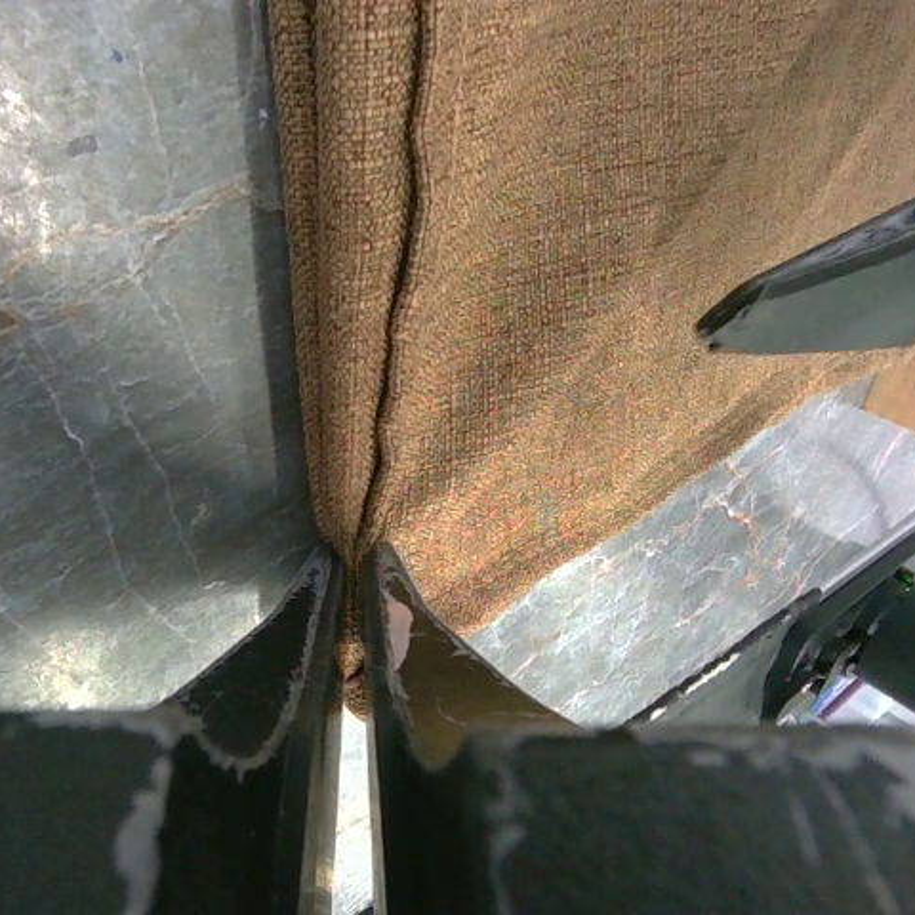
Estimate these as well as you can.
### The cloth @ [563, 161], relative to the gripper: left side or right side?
right

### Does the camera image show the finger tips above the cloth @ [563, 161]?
no

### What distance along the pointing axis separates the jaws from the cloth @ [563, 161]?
1.8 inches

